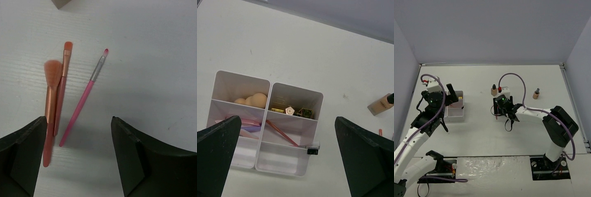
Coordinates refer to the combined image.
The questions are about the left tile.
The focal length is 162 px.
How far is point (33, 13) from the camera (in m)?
0.180
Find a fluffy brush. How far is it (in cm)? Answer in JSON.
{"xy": [49, 98], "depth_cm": 17.3}
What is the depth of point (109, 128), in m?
0.178
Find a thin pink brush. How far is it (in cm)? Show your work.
Pixel: (85, 96)
Opposite edges: (60, 146), (107, 48)
Span in pixels = √((107 - 60)² + (146 - 48)²) = 109 px
Real span ≈ 12.0 cm
Distance from the camera = focal length × real span / span in pixels = 162 × 12.0 / 109 = 17.8 cm
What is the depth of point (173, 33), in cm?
17.1
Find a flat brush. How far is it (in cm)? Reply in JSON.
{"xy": [63, 78], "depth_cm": 17.6}
